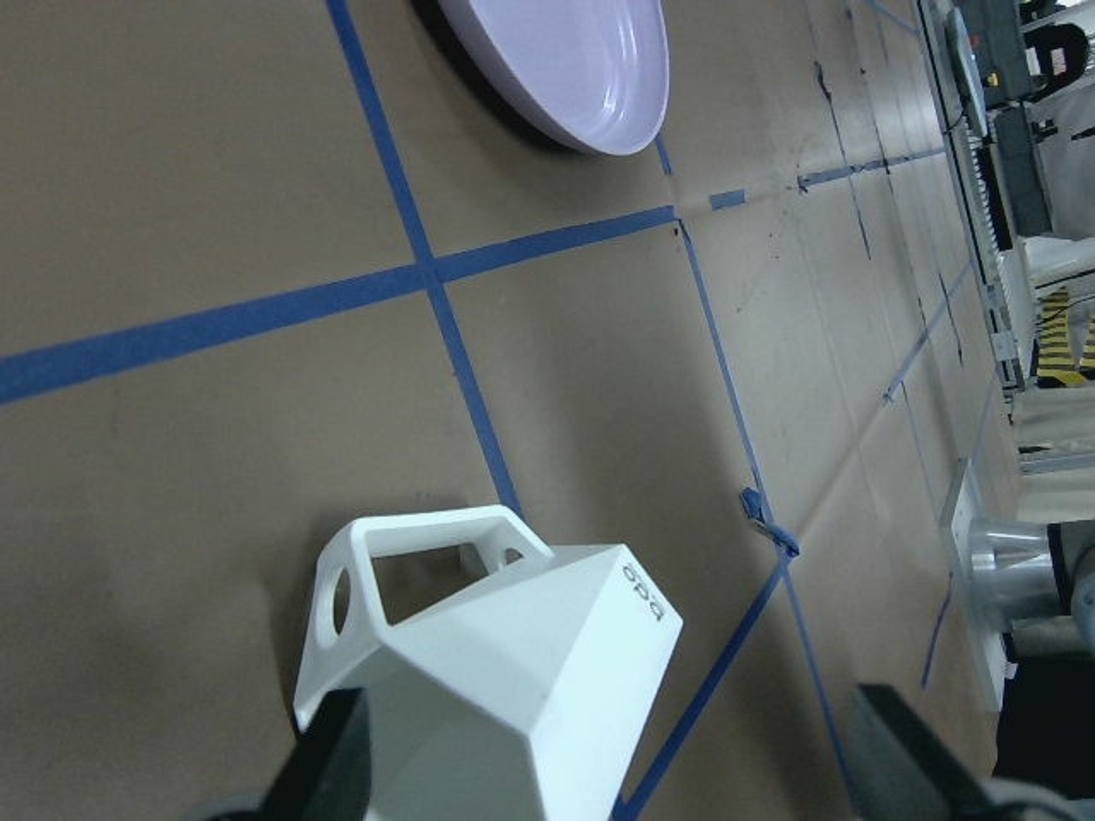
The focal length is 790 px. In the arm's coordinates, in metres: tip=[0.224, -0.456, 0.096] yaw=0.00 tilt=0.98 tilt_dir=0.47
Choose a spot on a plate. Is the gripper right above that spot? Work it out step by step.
Plate: pixel (579, 64)
Going straight down, the gripper lands at: (465, 691)
Offset right in the image ~ 0.137 m
Offset up in the image ~ 0.294 m
Image right, in the arm's axes = (cos(yaw), sin(yaw)) = (cos(0.00), sin(0.00)) = (1.000, 0.000)
Image up, in the arm's axes = (-sin(yaw), cos(yaw)) = (0.000, 1.000)
Move = offset right * image right + offset up * image up = 0.137 * (1.000, 0.000) + 0.294 * (0.000, 1.000) = (0.137, 0.294) m
New position = tip + move = (0.224, -0.456) + (0.137, 0.294) = (0.361, -0.162) m
Length of the move = sqrt(0.137**2 + 0.294**2) = 0.324 m
Lined up (within 0.02 m)? 0.324 >= 0.02, so no
